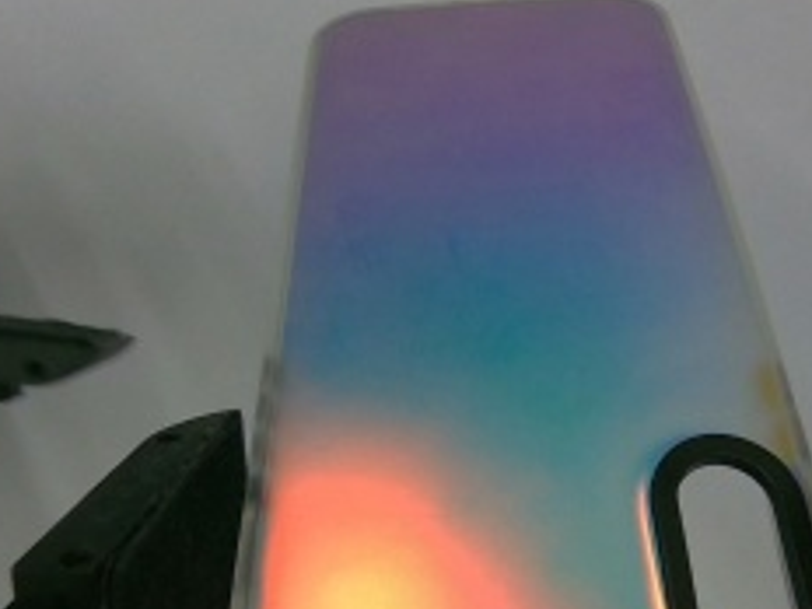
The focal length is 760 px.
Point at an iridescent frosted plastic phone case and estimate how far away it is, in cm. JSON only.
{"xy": [530, 362], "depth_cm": 9.3}
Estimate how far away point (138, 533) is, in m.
0.07
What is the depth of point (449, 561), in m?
0.08
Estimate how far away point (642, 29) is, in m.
0.15
